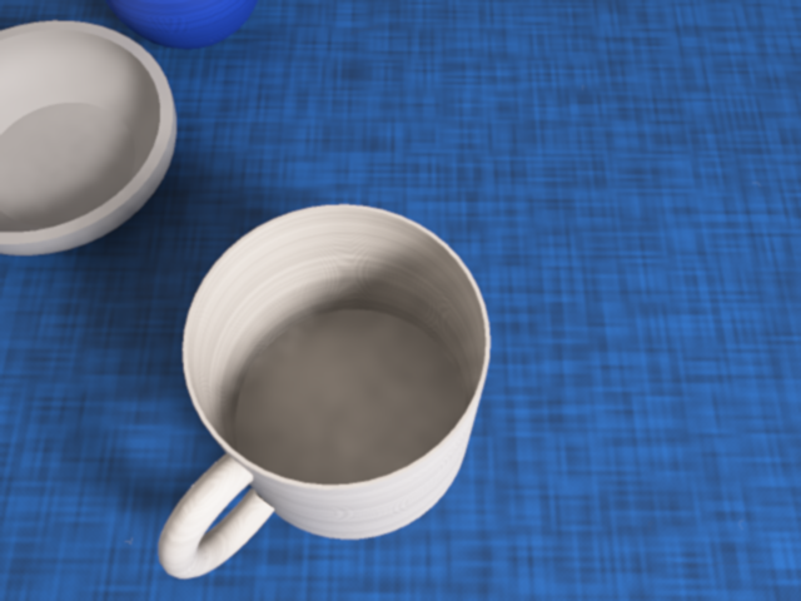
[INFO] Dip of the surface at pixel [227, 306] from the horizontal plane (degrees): 90
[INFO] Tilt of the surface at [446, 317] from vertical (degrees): 0
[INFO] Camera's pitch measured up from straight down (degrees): 25
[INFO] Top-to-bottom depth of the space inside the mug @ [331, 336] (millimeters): 70
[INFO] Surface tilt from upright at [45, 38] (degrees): 4
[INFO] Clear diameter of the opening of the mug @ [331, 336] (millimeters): 79
